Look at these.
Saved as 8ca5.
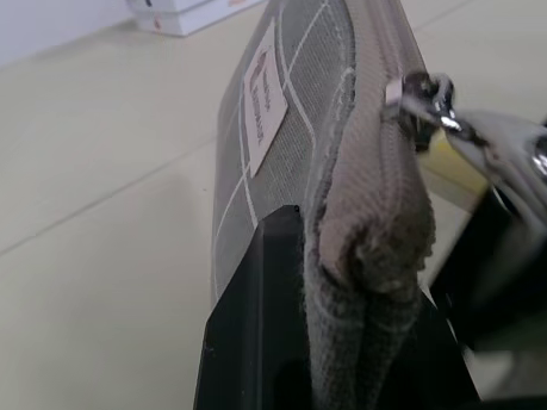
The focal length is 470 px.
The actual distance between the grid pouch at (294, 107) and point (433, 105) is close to 5.4 cm.
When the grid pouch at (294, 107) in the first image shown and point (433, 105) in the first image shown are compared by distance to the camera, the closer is point (433, 105) in the first image shown.
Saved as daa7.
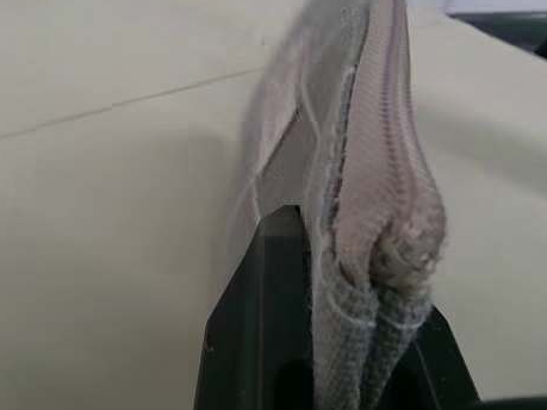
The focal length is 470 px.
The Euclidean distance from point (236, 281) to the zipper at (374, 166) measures 2.7 cm.
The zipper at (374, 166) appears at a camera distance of 6.5 cm.
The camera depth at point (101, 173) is 21.6 cm.
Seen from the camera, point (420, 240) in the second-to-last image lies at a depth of 5.7 cm.
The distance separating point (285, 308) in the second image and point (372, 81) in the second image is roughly 4.1 cm.
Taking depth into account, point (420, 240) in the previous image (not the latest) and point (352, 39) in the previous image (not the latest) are 5.0 cm apart.
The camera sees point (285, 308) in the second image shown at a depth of 6.3 cm.
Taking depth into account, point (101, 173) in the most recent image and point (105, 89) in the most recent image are 8.0 cm apart.
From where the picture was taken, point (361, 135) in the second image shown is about 7.0 cm away.
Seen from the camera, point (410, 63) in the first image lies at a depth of 8.1 cm.
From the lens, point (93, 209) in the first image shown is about 26.5 cm away.
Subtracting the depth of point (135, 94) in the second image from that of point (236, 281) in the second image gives -20.3 cm.
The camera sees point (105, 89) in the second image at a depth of 27.2 cm.
